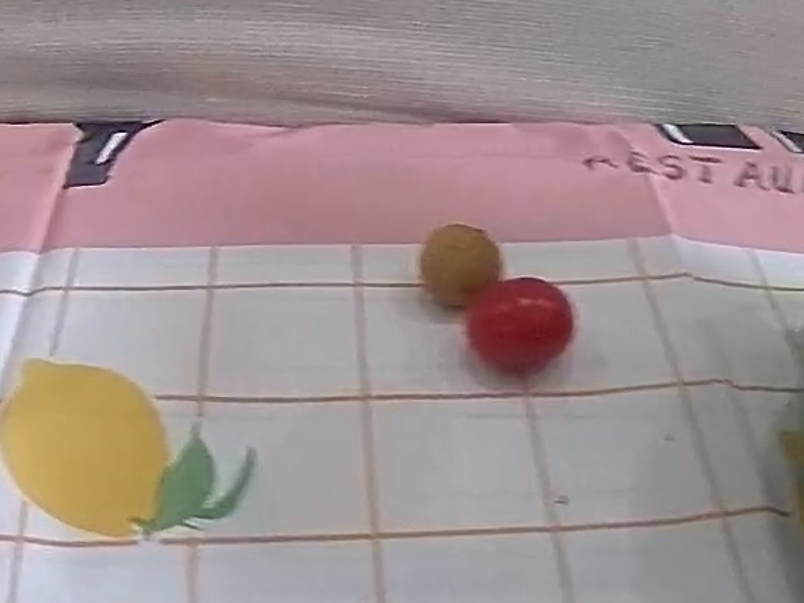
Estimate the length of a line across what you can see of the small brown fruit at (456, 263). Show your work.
Real size ~ 2.6 cm
Opposite edges: (425, 290), (489, 236)
Size in the image = sqrt((489 - 425)**2 + (290 - 236)**2) = 84 px
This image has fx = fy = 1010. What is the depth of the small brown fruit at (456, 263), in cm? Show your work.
Depth = focal length * real size / size in the image = 1010 * 2.6 / 84 = 31.3 cm
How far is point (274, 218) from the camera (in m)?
0.341
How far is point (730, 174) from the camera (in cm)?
40.1
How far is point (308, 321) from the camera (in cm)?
30.9
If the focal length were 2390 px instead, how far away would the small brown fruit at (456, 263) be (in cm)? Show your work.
Depth = focal length * real size / size in the image = 2390 * 2.6 / 84 = 74.0 cm
